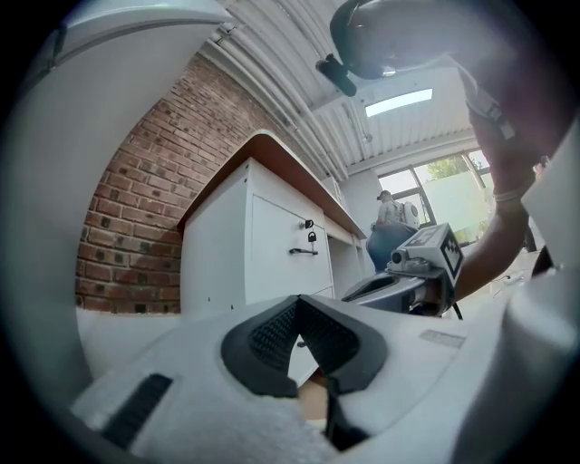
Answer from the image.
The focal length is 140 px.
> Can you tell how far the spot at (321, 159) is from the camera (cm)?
246
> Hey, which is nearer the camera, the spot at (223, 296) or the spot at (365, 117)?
spot at (223, 296)
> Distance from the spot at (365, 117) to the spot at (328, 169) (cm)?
126
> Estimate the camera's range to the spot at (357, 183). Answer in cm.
300
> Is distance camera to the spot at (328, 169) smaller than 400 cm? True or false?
True.
